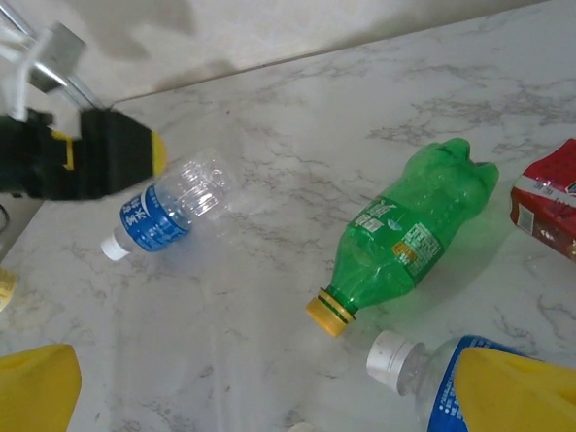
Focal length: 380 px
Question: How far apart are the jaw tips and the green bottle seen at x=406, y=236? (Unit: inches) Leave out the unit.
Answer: 7.0

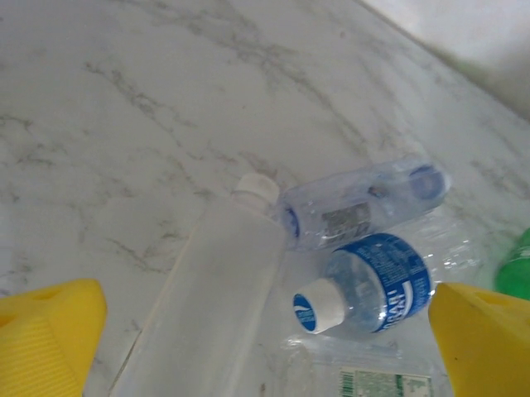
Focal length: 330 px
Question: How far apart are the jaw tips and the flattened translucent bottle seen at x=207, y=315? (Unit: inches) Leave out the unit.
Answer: 5.4

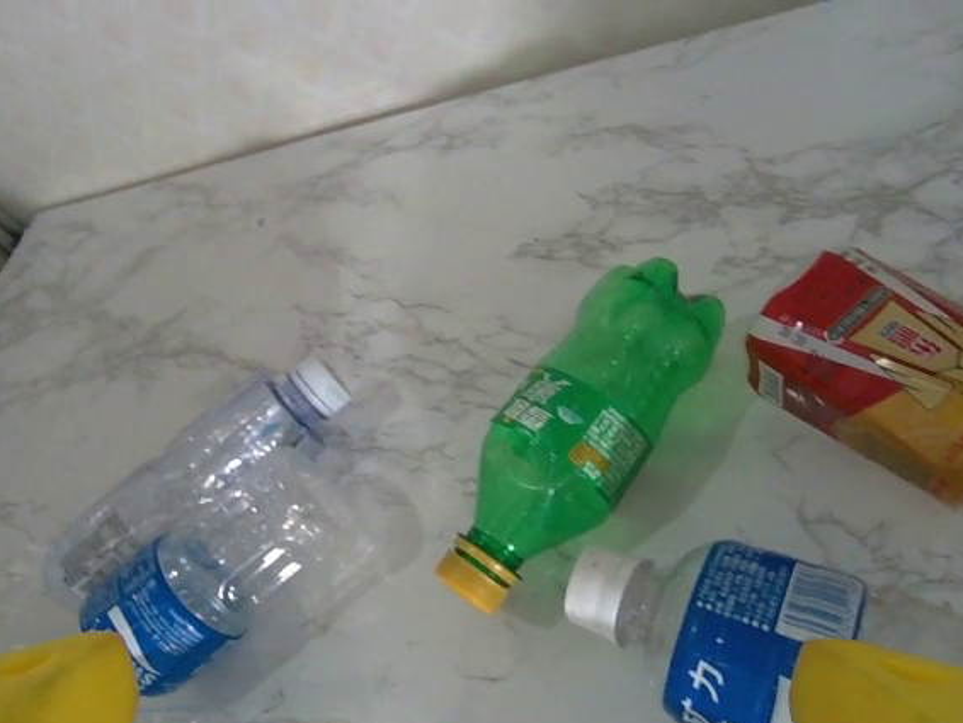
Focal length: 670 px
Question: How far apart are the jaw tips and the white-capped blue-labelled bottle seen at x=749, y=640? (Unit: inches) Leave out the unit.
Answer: 5.2

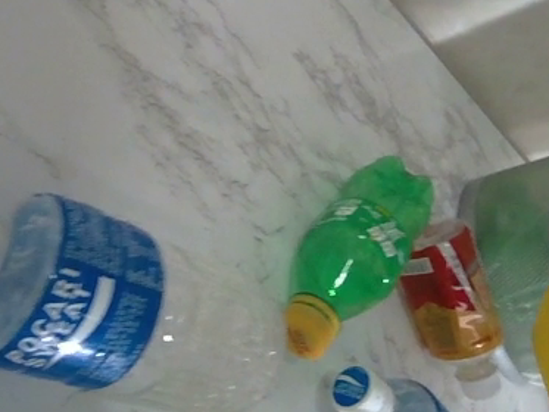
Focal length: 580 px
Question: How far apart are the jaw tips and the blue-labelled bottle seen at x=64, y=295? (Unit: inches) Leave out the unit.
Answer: 4.2

